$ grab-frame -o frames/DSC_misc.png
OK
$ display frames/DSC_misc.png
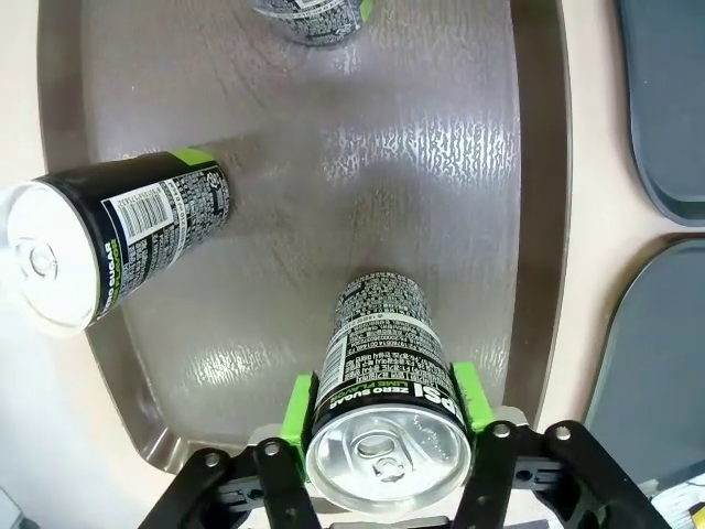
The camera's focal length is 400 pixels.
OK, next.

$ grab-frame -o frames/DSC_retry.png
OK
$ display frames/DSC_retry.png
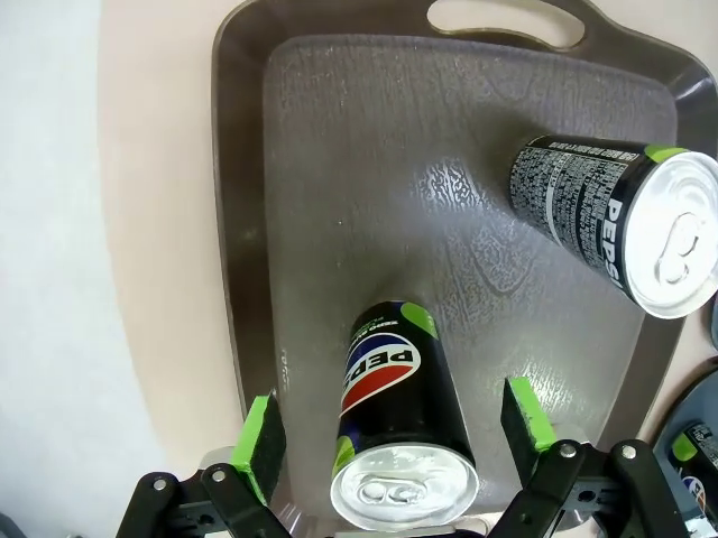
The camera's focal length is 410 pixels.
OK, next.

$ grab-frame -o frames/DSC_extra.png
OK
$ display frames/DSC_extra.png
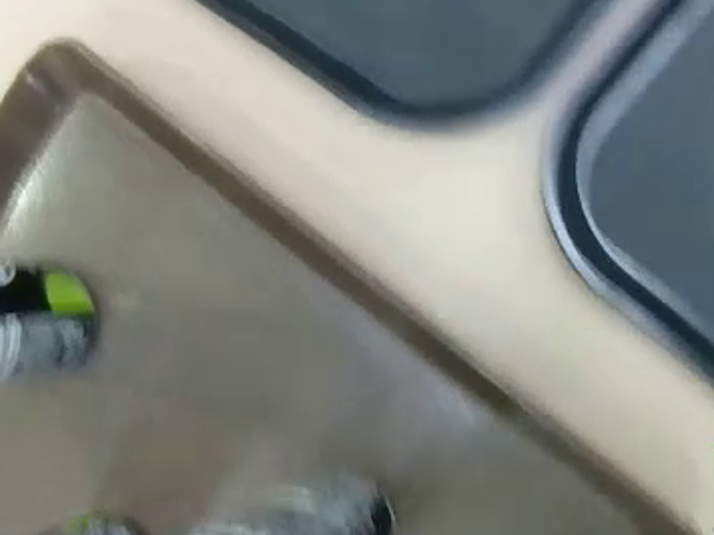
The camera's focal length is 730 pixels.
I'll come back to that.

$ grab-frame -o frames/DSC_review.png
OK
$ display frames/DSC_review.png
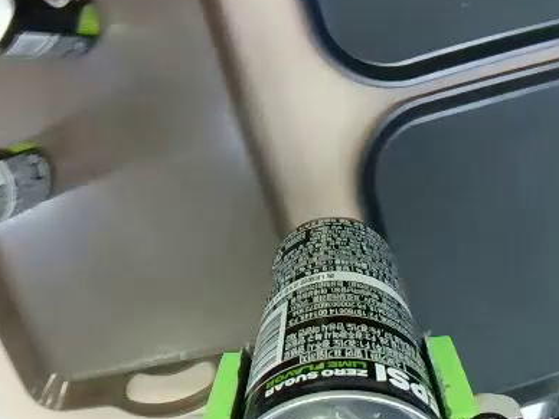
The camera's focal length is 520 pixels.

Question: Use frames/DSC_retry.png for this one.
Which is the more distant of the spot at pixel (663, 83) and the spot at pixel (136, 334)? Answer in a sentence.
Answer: Of the spot at pixel (663, 83) and the spot at pixel (136, 334), the camera is farther from the spot at pixel (136, 334).

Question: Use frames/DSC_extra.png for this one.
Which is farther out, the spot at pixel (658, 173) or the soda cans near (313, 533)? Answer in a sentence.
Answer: In terms of distance to the camera, between the spot at pixel (658, 173) and the soda cans near (313, 533) the larger belongs to the spot at pixel (658, 173).

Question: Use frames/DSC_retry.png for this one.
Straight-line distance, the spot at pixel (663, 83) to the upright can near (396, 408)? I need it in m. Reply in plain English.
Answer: Straight-line distance, the spot at pixel (663, 83) to the upright can near (396, 408): 0.237 meters.

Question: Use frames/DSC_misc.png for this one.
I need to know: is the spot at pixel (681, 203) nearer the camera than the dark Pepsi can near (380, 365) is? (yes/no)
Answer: no

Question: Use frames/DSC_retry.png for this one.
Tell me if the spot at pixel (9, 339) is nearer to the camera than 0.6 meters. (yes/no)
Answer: yes

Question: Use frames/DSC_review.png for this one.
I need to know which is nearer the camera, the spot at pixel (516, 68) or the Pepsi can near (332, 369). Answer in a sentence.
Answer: Comparing how far the spot at pixel (516, 68) and the Pepsi can near (332, 369) are from the camera, the nearer is the Pepsi can near (332, 369).

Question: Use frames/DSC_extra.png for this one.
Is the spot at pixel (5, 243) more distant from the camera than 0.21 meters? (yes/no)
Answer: yes

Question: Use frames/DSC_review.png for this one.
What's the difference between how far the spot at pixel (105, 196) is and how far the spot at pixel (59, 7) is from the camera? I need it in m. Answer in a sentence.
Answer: The range offset of the spot at pixel (105, 196) beyond the spot at pixel (59, 7) is 0.097 meters.

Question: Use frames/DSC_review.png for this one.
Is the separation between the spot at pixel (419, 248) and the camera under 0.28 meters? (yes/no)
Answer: no

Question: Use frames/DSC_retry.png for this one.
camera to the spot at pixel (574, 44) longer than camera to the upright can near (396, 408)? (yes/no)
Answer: yes

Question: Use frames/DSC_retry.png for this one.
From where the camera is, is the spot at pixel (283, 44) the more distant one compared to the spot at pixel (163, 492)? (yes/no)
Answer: yes

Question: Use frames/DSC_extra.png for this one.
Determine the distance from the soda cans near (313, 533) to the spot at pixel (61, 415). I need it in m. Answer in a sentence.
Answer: In the real scene, the soda cans near (313, 533) and the spot at pixel (61, 415) are separated by 0.178 meters, point to point.

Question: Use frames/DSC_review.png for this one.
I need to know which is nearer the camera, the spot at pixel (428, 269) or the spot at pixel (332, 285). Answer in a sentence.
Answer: When the spot at pixel (428, 269) and the spot at pixel (332, 285) are compared by distance to the camera, the closer is the spot at pixel (332, 285).

